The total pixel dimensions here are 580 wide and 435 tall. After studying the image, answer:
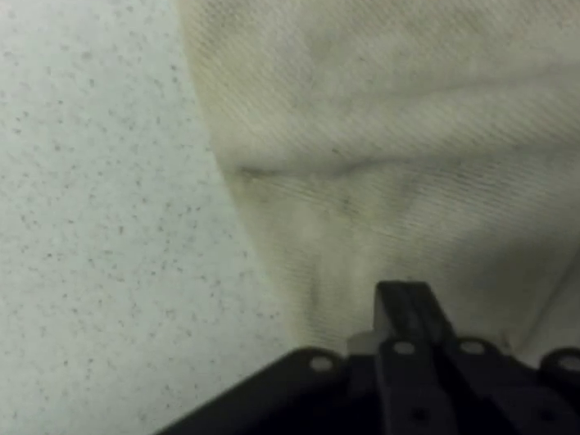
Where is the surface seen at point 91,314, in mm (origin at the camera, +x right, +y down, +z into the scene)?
(-82, 40, 246)

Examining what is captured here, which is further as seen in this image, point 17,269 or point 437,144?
point 17,269

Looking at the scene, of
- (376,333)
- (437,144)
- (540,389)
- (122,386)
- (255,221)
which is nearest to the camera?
(540,389)

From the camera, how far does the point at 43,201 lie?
227 mm

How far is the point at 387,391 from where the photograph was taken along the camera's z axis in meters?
0.105

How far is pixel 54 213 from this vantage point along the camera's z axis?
22.8 centimetres

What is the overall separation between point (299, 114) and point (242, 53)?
0.025 m

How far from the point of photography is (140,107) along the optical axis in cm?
20.6

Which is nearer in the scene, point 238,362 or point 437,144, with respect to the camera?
point 437,144

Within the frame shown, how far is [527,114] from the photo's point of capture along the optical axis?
7.02 inches

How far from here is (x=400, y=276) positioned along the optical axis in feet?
0.704

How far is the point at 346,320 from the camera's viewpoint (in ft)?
0.741

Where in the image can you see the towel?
(467, 105)

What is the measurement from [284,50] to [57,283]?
0.438ft

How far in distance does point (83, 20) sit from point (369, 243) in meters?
0.120

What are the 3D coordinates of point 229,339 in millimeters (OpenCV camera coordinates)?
(-24, 50, 242)

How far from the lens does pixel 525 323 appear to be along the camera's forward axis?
0.698 ft

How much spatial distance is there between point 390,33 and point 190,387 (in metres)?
0.166
